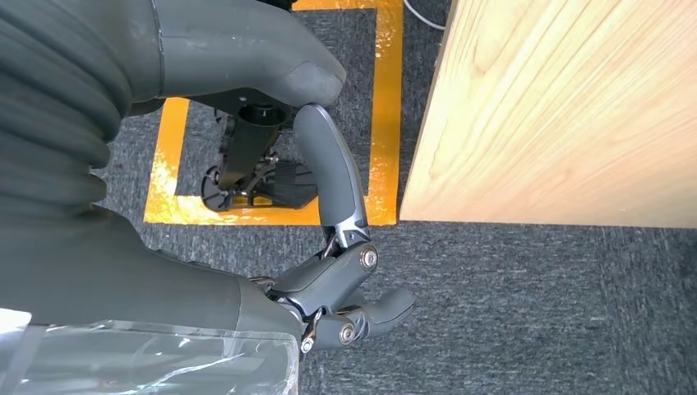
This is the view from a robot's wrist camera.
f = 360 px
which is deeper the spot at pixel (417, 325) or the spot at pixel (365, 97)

The spot at pixel (365, 97) lies farther out.

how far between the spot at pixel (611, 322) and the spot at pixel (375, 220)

Straight line: 48.4 cm.

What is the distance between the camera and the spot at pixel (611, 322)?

I'd say 65.9 cm.

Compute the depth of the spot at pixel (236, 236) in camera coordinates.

It's about 76.6 cm away.

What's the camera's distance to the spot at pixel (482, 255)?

Roughly 70.8 cm.

